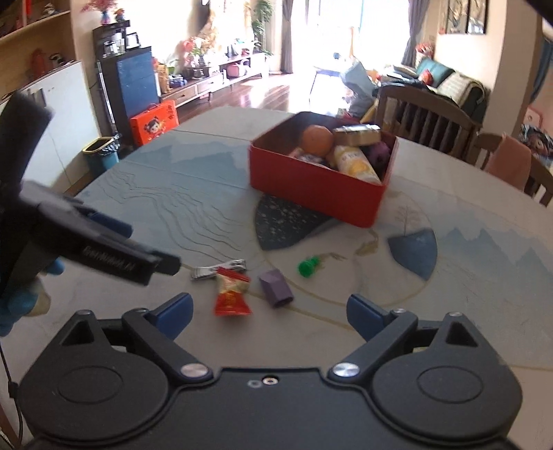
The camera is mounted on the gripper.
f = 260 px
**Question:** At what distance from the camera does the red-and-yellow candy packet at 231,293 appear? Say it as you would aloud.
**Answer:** Twenty-two centimetres.

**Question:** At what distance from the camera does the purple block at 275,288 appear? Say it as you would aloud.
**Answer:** Twenty-three centimetres.

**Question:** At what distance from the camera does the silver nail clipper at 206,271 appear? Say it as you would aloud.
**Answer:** Twenty-five centimetres.

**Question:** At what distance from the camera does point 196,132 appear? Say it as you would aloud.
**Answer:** Forty-nine centimetres.

